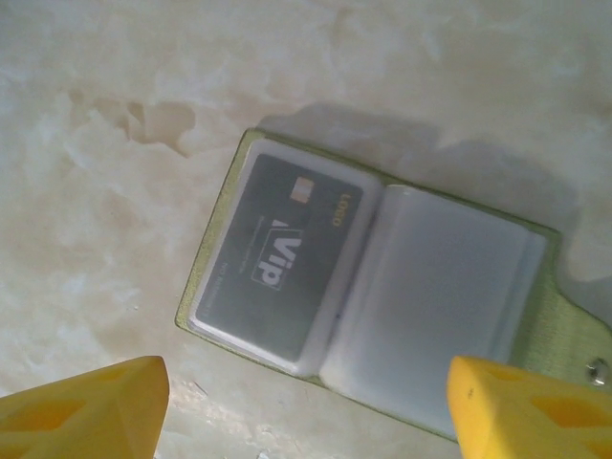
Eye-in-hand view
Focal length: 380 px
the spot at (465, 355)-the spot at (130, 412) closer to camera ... the spot at (130, 412)
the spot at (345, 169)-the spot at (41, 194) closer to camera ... the spot at (345, 169)
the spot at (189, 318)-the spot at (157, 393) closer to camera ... the spot at (157, 393)
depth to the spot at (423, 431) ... 17.2 centimetres
